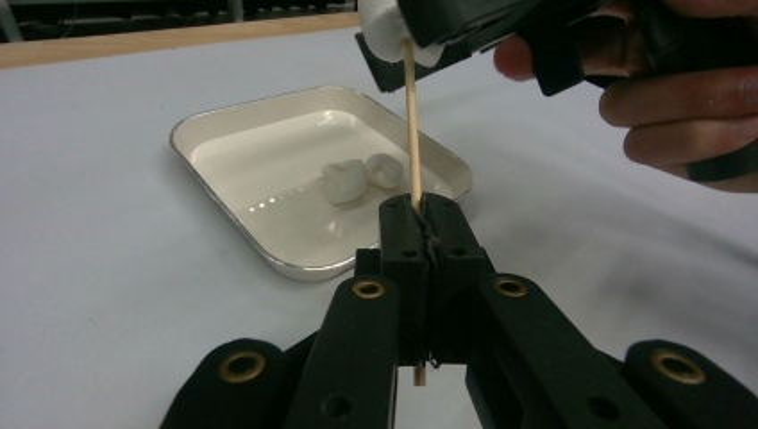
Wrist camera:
The white marshmallow at (x=345, y=177) less wide than 4cm?
[1] No
[2] Yes
Answer:
2
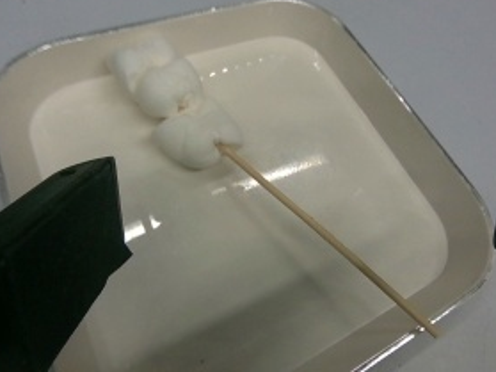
The soft white marshmallow at (x=189, y=134) less wide than 6.3cm?
[1] Yes
[2] No
Answer:
1
